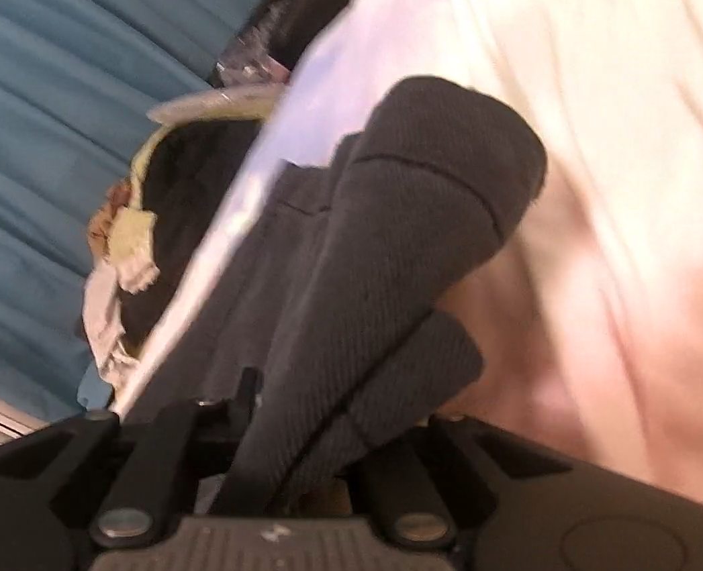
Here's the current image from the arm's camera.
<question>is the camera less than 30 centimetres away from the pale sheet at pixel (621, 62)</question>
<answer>yes</answer>
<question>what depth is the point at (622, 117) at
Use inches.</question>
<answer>6.0 inches</answer>
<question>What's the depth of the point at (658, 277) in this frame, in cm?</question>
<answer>12.5 centimetres</answer>
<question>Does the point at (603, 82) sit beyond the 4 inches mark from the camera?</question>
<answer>yes</answer>
